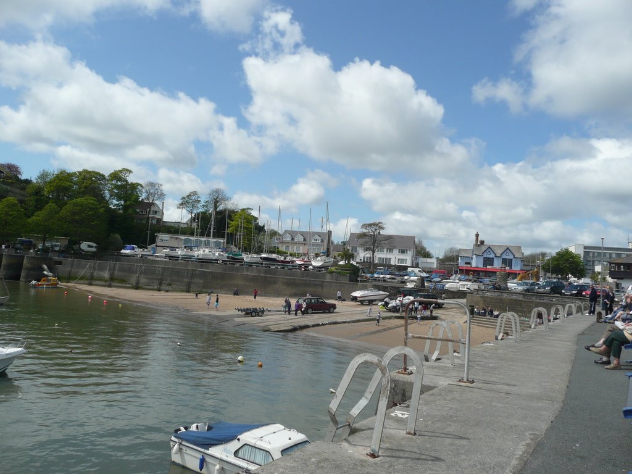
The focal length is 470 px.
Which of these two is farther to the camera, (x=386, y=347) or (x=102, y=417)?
(x=386, y=347)

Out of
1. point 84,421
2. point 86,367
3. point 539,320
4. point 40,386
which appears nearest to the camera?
point 84,421

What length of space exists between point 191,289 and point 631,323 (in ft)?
177

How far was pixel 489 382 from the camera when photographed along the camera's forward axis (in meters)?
8.77

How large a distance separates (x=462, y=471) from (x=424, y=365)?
570 cm

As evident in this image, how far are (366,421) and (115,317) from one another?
31.9 meters

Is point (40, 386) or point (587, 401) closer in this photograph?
point (587, 401)

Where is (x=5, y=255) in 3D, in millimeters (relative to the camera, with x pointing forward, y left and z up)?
(62469, 41253, -2422)

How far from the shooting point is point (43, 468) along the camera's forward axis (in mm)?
9945

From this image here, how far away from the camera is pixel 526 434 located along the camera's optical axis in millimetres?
5773

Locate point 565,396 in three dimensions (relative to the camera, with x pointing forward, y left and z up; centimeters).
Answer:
(798, -423, -271)

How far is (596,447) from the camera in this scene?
5453mm

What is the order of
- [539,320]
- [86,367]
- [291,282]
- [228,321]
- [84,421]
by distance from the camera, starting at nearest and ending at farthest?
[84,421], [86,367], [539,320], [228,321], [291,282]

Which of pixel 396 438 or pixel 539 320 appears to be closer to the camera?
pixel 396 438

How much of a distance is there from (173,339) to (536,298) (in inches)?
1404

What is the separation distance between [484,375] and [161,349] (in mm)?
18046

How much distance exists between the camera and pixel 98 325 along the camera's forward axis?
97.0 feet

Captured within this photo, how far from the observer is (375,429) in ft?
15.5

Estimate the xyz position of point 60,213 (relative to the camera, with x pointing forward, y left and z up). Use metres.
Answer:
(76.19, 41.50, 3.75)

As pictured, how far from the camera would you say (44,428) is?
39.3 ft

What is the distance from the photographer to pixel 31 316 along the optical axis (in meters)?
31.5

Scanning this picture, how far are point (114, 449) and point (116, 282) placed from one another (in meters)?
54.2

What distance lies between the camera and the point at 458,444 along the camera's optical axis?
528 centimetres
